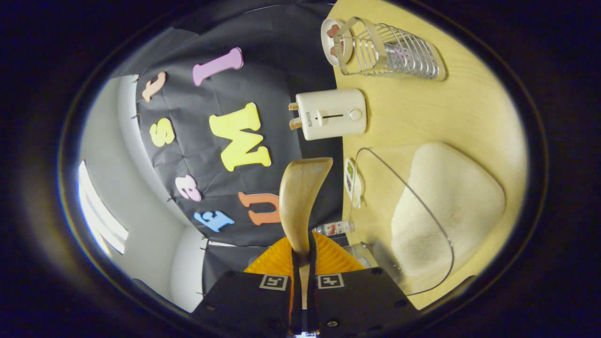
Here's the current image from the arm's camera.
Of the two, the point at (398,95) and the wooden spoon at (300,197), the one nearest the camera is the wooden spoon at (300,197).
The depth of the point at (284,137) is 26.7 inches.
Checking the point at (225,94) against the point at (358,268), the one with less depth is the point at (358,268).
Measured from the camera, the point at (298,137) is 26.5 inches away.
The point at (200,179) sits 32.6 inches from the camera.
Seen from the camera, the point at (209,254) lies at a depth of 40.3 inches.
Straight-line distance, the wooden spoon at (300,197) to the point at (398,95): 10.5 inches.
